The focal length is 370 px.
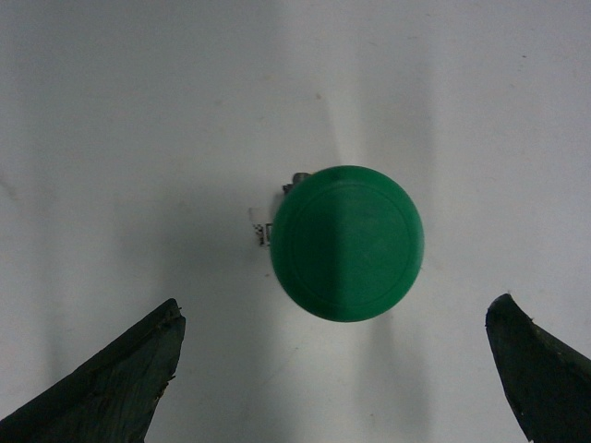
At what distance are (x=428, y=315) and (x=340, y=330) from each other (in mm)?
41

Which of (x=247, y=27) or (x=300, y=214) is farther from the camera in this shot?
(x=247, y=27)

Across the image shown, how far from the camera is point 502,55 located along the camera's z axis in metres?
0.170

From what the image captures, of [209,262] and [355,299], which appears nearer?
[355,299]

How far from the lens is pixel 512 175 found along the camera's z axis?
172 mm

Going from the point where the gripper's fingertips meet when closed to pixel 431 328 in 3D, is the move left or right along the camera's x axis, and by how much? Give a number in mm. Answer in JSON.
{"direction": "right", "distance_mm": 51}

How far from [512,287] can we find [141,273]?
16.9cm

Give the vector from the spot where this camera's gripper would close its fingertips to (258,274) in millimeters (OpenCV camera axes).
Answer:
(-28, -4, 61)

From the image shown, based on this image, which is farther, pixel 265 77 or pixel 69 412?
pixel 265 77

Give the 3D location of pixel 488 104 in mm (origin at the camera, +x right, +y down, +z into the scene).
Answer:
(86, -58, 170)

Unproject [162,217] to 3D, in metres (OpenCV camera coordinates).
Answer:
(-0.060, -0.006, 0.157)

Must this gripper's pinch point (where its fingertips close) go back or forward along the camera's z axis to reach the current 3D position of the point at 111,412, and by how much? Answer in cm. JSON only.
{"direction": "back", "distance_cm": 3.2}

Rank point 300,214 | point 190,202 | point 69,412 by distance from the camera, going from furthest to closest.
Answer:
point 190,202 → point 300,214 → point 69,412

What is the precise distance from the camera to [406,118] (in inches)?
6.53

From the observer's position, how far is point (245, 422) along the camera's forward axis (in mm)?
164

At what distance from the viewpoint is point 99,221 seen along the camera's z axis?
0.155 m

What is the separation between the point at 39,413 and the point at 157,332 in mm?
26

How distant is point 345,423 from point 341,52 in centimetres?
16.7

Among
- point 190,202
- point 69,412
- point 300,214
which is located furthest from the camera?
point 190,202

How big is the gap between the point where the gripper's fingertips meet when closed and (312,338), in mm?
70

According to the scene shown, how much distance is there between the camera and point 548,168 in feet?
0.569

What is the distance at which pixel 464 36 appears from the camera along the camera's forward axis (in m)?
0.168

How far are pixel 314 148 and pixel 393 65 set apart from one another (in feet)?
0.171

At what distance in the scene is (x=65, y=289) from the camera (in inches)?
6.11

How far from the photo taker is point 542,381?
8.0cm

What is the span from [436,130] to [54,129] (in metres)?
0.165

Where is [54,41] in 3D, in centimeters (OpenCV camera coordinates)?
(-10.3, -7.9, 15.2)
